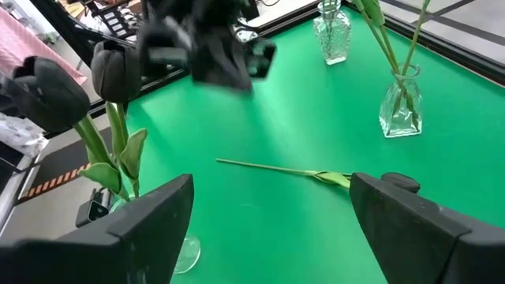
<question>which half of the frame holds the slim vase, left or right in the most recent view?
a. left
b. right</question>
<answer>b</answer>
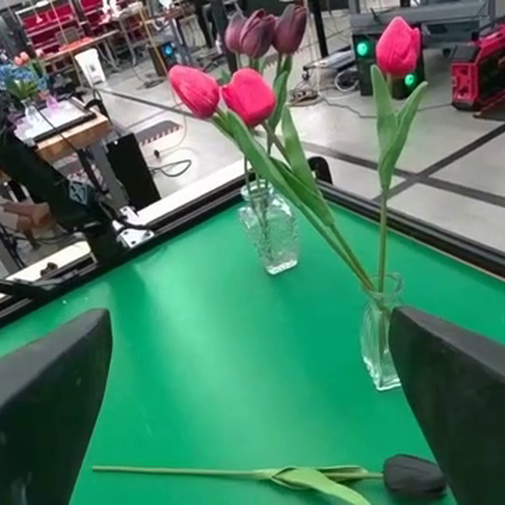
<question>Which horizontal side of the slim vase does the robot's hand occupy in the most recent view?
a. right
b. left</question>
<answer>b</answer>
